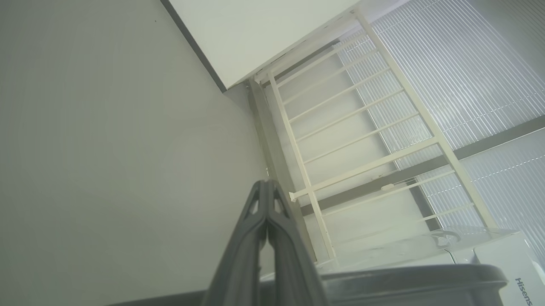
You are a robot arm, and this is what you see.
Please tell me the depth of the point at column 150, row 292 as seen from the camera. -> 48.5 centimetres
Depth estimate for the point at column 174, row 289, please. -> 53.1 centimetres
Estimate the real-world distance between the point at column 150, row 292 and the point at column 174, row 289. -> 6.4 centimetres
